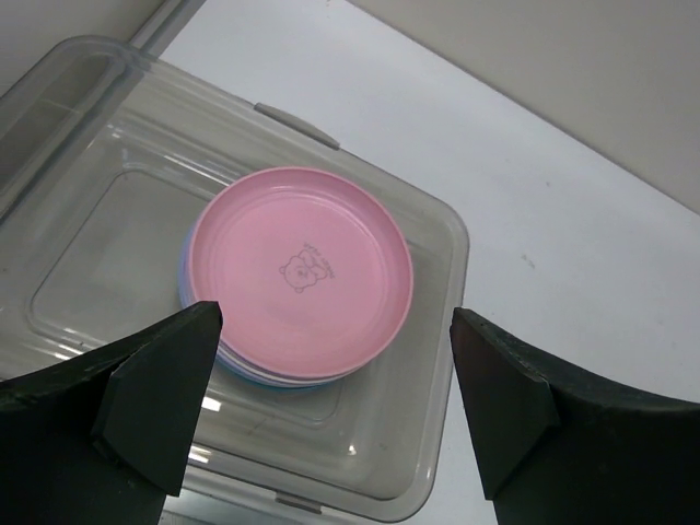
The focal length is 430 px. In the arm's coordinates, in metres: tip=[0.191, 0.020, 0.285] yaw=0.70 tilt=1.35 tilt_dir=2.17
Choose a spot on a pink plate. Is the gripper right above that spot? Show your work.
Pink plate: at (302, 268)
Going straight down, the gripper lands at: (224, 408)
Offset right in the image ≈ 0.047 m
Offset up in the image ≈ 0.119 m
Image right, in the arm's axes = (cos(yaw), sin(yaw)) = (cos(0.70), sin(0.70)) = (0.765, 0.644)
Image up, in the arm's axes = (-sin(yaw), cos(yaw)) = (-0.644, 0.765)
Move = offset right × image right + offset up × image up = 0.047 × (0.765, 0.644) + 0.119 × (-0.644, 0.765) = (-0.041, 0.121) m
New position = tip + move = (0.191, 0.020) + (-0.041, 0.121) = (0.150, 0.141) m
Length of the move = √((-0.041)² + 0.121²) = 0.128 m
Lined up (within 0.02 m)? 0.128 ≥ 0.02, so no
